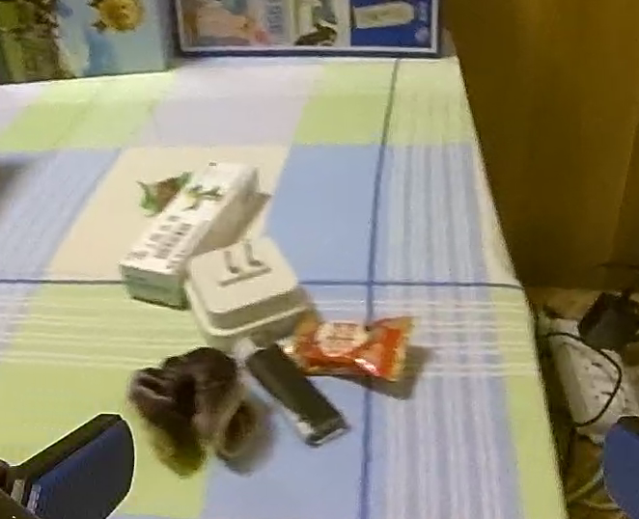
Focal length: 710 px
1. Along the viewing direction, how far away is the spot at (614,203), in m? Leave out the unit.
0.938
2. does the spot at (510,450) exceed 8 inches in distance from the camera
Yes.
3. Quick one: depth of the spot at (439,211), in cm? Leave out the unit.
50.4
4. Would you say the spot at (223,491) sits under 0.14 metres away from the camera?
No.
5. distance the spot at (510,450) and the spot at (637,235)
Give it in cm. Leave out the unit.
74.2
